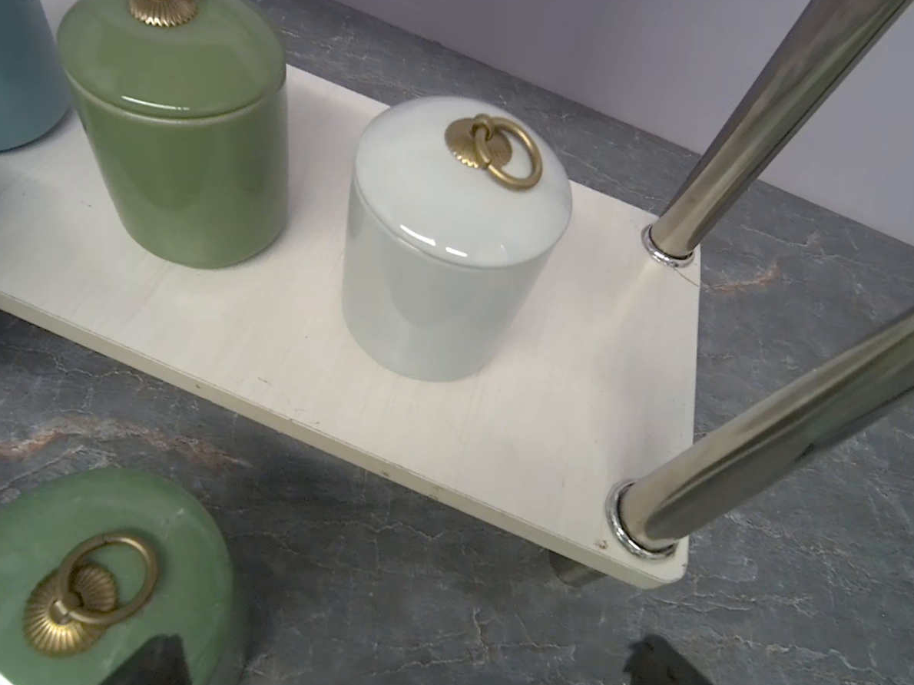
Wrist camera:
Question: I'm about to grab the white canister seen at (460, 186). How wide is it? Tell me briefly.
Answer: I'd estimate 2.6 in.

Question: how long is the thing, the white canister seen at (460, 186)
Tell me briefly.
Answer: I make the white canister seen at (460, 186) about 3.8 in.

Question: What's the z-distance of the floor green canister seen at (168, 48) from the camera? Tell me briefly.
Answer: It's about 6.6 in away.

